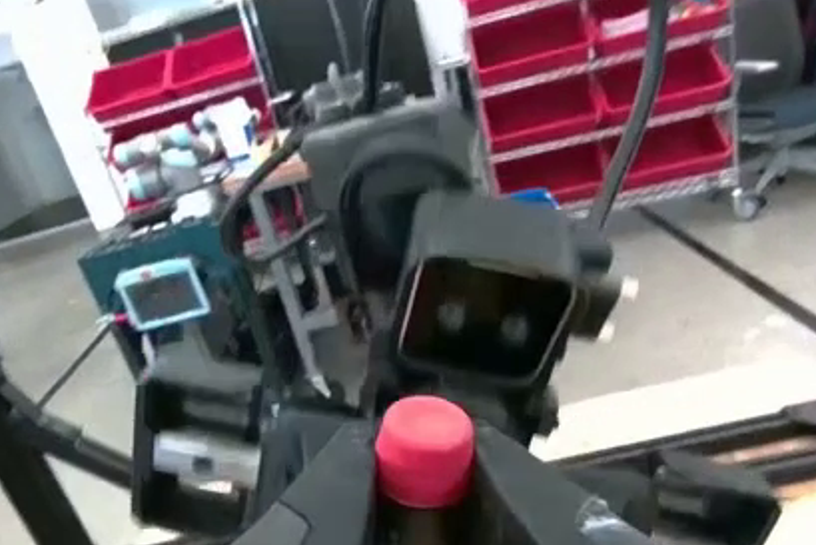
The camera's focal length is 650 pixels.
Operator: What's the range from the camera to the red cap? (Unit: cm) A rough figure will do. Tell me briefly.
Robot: Around 9 cm.
